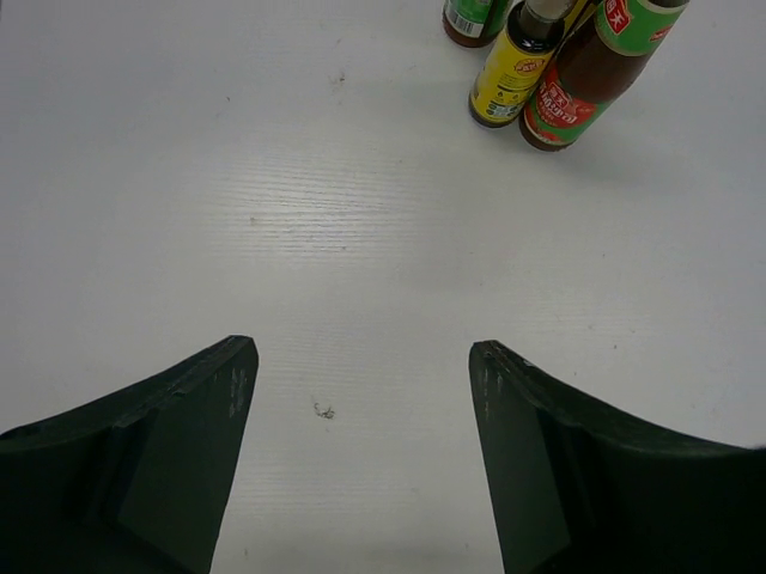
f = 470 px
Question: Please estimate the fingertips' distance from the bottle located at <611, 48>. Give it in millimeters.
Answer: 239 mm.

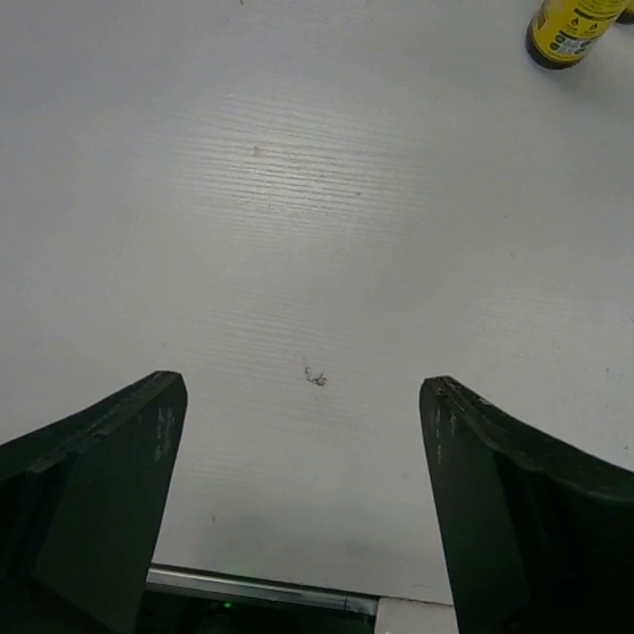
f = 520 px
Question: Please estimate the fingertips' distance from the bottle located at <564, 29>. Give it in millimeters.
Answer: 304 mm.

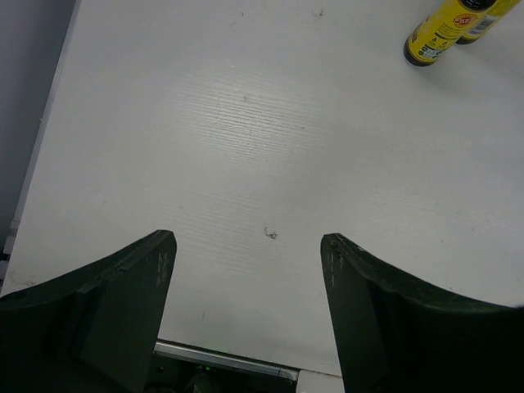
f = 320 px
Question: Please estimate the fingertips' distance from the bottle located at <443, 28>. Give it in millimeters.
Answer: 315 mm.

